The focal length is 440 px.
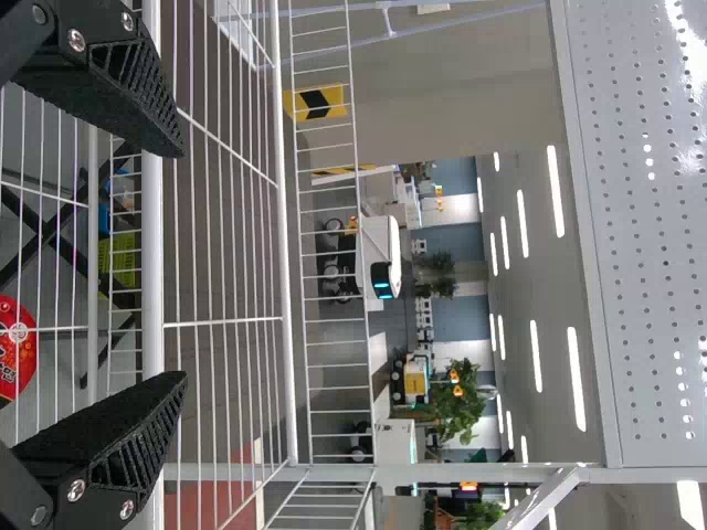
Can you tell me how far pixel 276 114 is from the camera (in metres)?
0.549

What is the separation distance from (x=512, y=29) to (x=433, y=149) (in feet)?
2.289

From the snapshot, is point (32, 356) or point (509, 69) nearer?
point (32, 356)

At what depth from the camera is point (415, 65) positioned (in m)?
1.581

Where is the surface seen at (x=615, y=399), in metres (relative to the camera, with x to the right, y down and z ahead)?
(0.269, 0.144, 0.452)

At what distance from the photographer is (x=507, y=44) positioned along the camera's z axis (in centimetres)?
152.2

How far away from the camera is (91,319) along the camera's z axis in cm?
56.5

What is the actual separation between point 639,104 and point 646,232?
5.71 inches

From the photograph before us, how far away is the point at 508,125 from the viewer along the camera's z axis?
191.1cm

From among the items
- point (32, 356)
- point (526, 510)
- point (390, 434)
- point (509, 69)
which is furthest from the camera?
point (390, 434)

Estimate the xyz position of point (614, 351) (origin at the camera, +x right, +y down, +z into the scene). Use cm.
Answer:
(27.1, 9.5, 45.6)

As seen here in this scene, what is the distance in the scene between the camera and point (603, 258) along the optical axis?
467 mm

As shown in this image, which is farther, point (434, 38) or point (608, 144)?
point (434, 38)

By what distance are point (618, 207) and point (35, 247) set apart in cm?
95.1

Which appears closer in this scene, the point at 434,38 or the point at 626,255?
the point at 626,255

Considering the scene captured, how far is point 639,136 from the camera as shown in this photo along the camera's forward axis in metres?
0.476

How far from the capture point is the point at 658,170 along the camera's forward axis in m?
0.469

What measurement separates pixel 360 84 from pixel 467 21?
42.2 centimetres

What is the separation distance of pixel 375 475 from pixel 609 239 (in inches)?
14.42

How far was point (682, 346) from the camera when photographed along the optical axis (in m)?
0.448

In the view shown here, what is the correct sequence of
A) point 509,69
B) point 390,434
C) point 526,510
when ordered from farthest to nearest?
point 390,434 → point 509,69 → point 526,510

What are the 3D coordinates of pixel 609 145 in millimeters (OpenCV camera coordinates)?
(278, -131, 480)

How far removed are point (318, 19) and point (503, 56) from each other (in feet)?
2.348
